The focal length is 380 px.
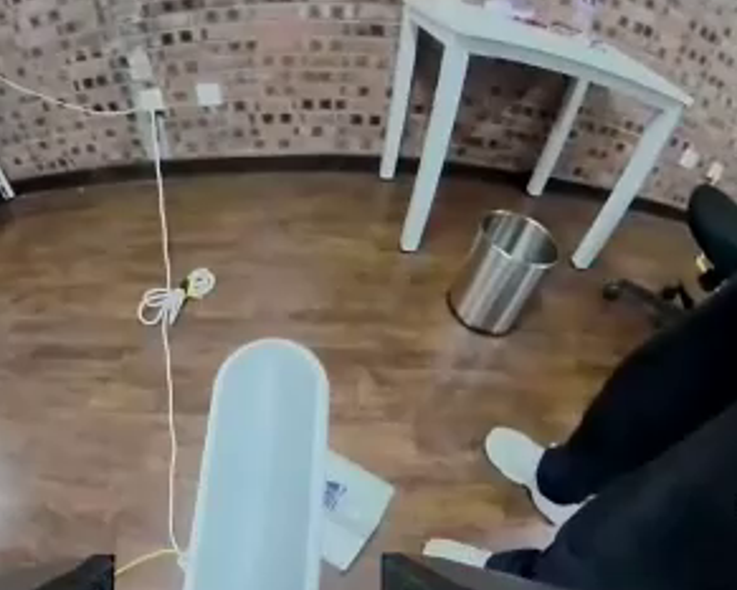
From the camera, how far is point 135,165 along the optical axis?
1538 millimetres

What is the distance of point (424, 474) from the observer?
0.876 metres

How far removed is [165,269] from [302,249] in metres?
0.483

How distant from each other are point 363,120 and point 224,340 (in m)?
1.112

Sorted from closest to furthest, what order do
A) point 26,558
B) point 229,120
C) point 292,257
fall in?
point 26,558 → point 292,257 → point 229,120

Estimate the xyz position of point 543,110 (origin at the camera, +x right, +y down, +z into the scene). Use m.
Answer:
(0.776, -0.803, 1.674)

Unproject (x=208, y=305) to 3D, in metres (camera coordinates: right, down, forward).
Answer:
(-0.484, 0.020, 1.119)

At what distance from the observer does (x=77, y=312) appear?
1011 mm

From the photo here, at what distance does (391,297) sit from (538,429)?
0.578 meters

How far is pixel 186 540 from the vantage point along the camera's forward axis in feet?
2.125

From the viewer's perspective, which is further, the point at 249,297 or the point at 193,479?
the point at 249,297

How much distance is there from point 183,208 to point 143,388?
855 millimetres

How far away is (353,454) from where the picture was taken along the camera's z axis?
0.876 m

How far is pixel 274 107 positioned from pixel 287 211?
0.443 meters

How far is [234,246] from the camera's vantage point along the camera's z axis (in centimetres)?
132.3

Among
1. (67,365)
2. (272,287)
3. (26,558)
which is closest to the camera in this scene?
(26,558)

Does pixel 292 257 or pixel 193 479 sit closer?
pixel 193 479

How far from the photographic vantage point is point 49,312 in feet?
3.254

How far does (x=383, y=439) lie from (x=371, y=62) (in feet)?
4.451

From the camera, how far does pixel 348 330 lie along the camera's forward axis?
1139mm

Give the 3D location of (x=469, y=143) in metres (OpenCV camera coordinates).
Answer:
(0.460, -0.670, 1.762)

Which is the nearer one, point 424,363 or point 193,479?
point 193,479

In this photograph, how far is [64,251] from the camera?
3.946 ft
